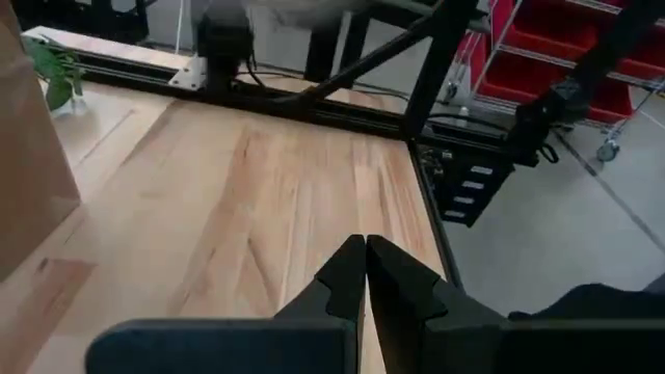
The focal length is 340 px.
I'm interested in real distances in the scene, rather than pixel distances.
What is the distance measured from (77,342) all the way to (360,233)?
12.00 inches

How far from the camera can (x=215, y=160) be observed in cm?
48.5

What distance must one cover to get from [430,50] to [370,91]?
9.44 inches

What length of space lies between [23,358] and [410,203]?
451 mm

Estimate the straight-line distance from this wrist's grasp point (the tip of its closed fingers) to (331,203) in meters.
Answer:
0.364

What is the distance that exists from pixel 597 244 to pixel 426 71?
1850 mm

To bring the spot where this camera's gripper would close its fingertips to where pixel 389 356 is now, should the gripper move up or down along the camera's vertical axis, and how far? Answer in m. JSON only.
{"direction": "down", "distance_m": 0.021}

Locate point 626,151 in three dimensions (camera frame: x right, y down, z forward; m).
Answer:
(2.429, -0.324, 2.780)

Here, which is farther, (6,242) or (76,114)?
(76,114)

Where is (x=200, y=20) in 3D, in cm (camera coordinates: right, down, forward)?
(-21.2, -26.6, 52.3)

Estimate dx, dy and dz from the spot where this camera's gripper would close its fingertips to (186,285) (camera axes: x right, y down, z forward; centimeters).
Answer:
(-15.9, 7.6, 22.5)

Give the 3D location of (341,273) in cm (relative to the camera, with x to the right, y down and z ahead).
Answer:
(0.1, 1.9, 7.6)

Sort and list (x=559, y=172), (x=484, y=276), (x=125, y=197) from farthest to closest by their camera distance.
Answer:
(x=559, y=172) → (x=484, y=276) → (x=125, y=197)

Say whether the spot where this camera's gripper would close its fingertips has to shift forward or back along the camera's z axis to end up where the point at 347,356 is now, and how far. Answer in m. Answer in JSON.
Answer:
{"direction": "back", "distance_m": 0.073}

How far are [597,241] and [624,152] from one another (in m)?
1.467

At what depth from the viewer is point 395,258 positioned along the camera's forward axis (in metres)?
0.086

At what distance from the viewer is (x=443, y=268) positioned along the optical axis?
1.404 ft

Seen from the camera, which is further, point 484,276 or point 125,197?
point 484,276

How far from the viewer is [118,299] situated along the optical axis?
0.309m

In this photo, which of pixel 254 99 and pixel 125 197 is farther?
pixel 254 99

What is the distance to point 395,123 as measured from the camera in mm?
658

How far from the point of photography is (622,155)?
271.6 centimetres

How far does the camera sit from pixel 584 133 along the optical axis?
2908mm

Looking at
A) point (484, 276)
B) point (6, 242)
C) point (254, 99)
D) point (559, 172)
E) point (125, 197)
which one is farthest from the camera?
point (559, 172)

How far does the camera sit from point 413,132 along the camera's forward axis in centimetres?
63.9

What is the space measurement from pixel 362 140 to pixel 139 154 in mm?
356

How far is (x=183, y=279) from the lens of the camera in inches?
13.32
